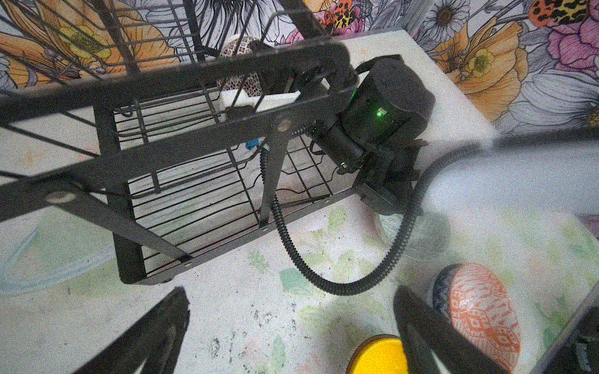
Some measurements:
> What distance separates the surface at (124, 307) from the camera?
26.0 cm
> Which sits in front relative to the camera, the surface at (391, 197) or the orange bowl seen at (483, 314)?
the surface at (391, 197)
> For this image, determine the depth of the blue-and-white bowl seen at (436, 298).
27.4 cm
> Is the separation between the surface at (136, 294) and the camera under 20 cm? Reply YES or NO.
NO
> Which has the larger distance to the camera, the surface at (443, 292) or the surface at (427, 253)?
the surface at (427, 253)
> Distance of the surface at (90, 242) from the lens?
28.1 cm
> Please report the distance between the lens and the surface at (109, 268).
27.3 cm
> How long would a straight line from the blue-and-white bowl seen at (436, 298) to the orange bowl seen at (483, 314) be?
9.6 cm
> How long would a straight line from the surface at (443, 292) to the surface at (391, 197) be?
14.0 cm
